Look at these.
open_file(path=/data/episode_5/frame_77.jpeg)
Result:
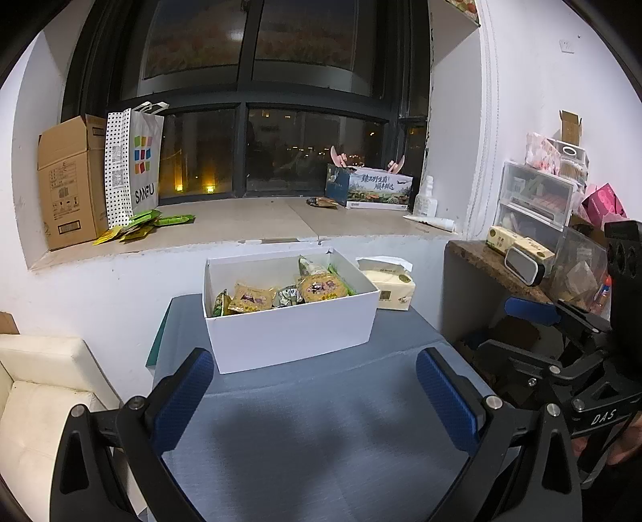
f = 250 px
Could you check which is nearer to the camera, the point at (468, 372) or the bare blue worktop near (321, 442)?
bare blue worktop near (321, 442)
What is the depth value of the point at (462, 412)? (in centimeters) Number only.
6.5
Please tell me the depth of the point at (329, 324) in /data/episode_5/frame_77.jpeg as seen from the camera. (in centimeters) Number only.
39.3
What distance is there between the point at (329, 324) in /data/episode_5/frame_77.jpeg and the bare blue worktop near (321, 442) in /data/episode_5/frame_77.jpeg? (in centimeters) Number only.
18.5
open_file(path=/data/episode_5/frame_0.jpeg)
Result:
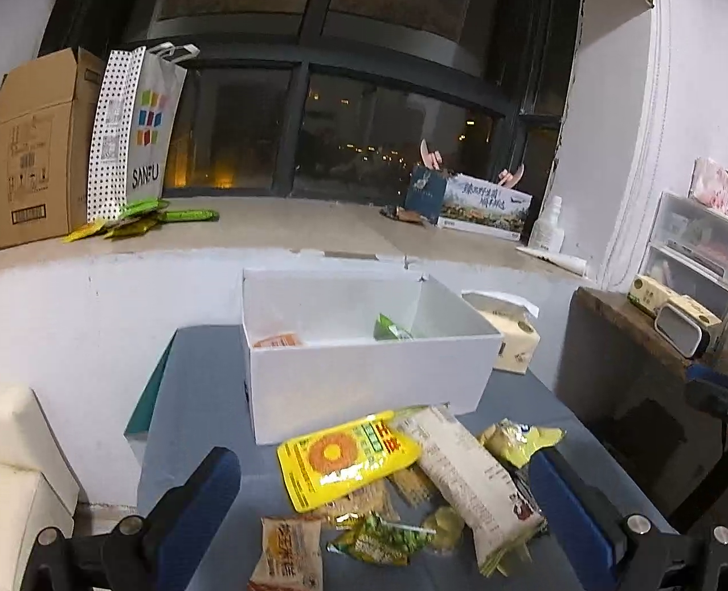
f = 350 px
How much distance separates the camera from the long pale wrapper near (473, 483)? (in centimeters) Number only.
24.5
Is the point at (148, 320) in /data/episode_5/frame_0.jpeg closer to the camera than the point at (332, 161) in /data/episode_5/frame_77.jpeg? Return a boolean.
True
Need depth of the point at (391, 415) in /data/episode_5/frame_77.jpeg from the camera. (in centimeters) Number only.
31.7
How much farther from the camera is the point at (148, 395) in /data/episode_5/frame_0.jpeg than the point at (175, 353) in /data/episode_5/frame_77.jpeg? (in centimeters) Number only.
14.4
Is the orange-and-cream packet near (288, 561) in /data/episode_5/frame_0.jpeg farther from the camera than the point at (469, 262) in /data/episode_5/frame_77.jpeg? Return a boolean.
False
